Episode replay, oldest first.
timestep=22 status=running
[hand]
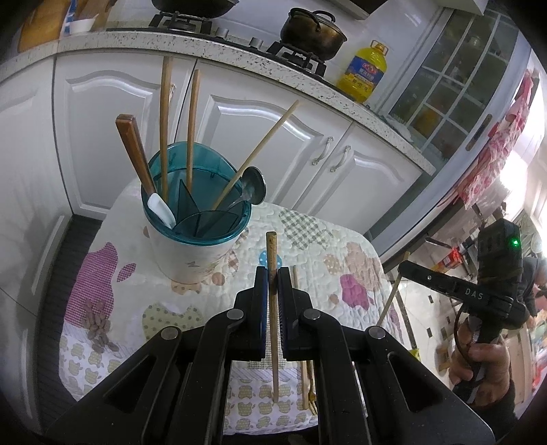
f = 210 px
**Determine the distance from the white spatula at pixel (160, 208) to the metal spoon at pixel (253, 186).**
9 cm

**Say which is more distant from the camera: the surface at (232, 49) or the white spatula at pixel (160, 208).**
The surface at (232, 49)

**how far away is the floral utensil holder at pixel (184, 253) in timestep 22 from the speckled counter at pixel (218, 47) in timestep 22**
41 cm

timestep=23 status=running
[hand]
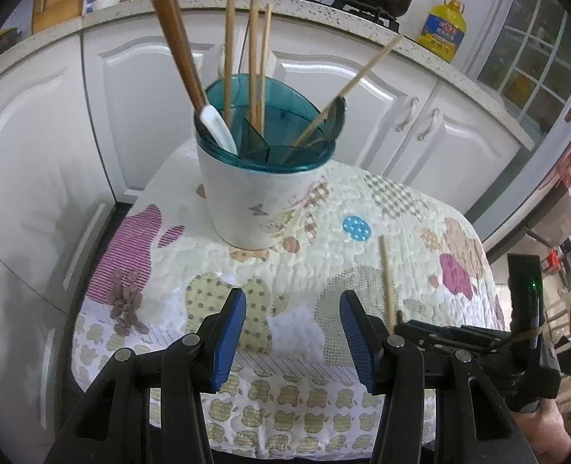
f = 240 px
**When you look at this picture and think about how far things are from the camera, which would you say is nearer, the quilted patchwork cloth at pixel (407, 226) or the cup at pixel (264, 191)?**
The cup

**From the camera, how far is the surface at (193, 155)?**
32 cm

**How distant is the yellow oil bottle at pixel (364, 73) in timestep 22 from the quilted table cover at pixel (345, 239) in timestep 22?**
80 cm

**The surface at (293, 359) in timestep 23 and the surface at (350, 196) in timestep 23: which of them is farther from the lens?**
The surface at (350, 196) in timestep 23

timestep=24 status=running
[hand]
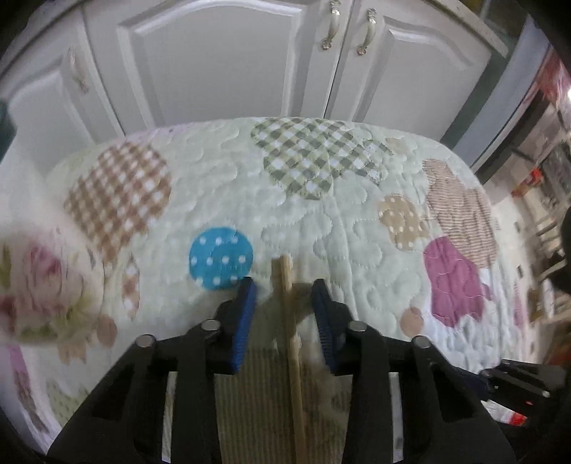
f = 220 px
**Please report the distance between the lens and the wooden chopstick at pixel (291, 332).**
11 cm

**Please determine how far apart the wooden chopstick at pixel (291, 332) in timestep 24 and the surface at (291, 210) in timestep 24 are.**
8 cm

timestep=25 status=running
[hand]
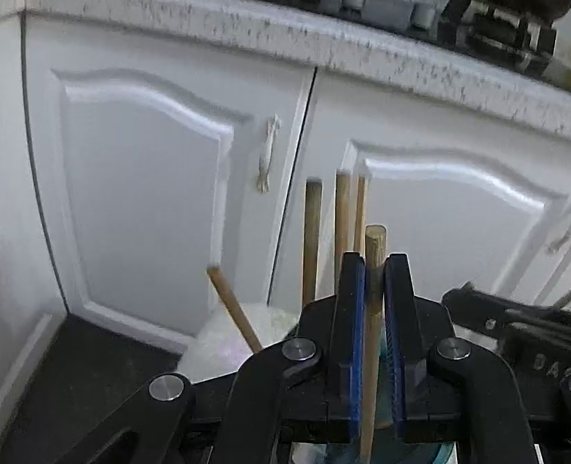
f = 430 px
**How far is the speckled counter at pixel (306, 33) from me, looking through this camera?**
42 cm

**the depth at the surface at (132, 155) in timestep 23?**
59 cm

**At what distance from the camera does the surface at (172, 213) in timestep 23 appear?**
25 cm

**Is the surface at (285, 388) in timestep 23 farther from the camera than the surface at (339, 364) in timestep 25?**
Yep

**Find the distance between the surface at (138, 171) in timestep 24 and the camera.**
15 cm

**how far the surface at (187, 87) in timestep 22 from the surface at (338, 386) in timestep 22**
55 cm

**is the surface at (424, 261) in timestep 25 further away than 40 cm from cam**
Yep

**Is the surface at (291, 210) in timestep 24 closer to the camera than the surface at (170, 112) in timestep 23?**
Yep

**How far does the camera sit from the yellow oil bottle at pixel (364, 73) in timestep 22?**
71 cm

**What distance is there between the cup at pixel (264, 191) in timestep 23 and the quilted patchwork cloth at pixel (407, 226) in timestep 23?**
25 cm

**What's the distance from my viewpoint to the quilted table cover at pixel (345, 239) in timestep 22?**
47 cm

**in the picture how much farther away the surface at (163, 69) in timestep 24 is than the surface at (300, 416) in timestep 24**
16 cm

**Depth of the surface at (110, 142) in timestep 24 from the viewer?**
17 cm

